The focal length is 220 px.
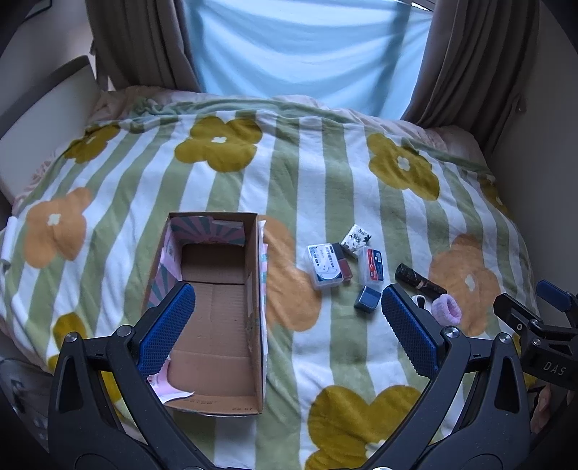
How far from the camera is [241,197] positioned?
1.657 ft

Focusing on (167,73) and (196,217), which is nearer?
(196,217)

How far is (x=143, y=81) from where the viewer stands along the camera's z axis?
70.6 centimetres

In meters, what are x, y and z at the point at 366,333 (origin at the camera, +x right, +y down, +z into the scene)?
(0.143, 0.202, 0.367)

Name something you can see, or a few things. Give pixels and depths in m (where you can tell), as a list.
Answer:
- open cardboard box (217,318): 0.355 m
- padded headboard (40,119)

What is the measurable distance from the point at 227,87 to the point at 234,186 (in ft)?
2.318

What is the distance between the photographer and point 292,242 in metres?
0.468

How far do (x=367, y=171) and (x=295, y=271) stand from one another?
1.108ft

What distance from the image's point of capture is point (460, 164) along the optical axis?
0.678m

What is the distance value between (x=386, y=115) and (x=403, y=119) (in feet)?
0.542

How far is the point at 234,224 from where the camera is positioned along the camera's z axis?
0.392 meters

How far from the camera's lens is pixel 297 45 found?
751mm

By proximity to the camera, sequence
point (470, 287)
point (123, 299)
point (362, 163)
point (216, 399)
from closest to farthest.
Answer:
point (216, 399), point (123, 299), point (470, 287), point (362, 163)

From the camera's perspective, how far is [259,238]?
0.354 m

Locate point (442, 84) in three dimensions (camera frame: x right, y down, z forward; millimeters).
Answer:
(641, -592, 628)

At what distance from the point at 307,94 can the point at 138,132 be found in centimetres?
77.2

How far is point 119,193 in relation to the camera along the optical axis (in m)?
0.453

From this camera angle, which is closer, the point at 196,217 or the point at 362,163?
the point at 196,217
